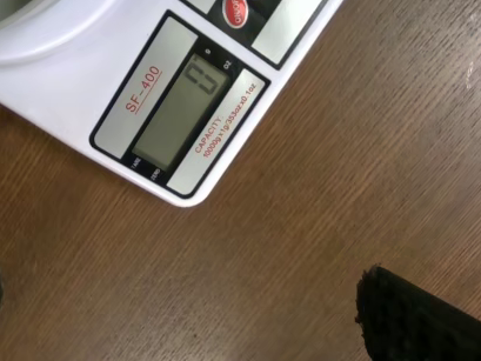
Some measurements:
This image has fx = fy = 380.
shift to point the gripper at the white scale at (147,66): left 2 cm and up 3 cm
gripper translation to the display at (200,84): right 1 cm, up 2 cm and forward 9 cm
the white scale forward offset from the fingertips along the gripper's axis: 9 cm
